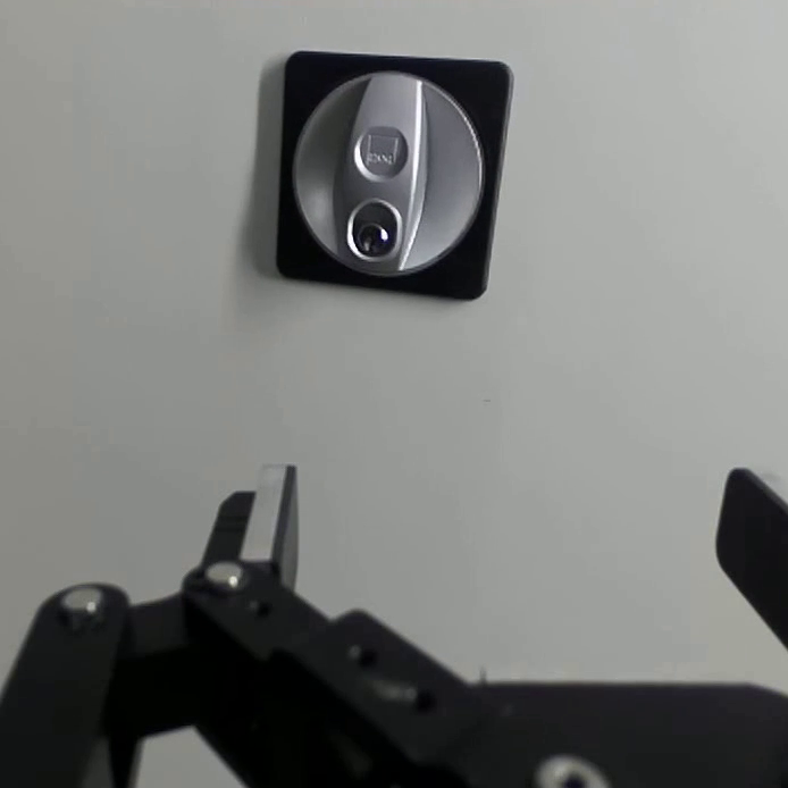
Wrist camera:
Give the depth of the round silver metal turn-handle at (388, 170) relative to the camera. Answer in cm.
30.6cm
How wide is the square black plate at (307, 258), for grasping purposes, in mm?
92mm
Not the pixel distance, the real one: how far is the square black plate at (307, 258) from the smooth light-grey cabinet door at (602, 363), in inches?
5.2in
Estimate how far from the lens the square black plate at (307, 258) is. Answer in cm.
33.5cm
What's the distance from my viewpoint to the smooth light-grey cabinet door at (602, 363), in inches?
12.5in
